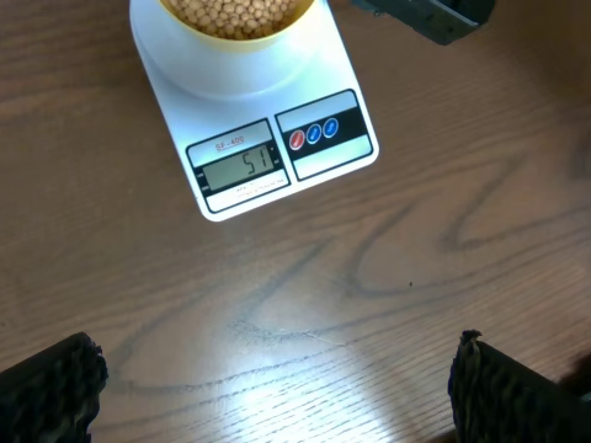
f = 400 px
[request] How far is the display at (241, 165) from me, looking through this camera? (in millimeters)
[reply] Around 309 millimeters
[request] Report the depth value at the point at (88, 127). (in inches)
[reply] Around 12.2 inches
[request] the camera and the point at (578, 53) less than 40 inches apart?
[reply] Yes
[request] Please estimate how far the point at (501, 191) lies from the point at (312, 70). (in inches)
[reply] Around 7.8 inches
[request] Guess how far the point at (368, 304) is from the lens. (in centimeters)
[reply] Around 33.9 centimeters
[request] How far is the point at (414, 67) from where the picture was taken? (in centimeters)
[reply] Around 34.9 centimeters
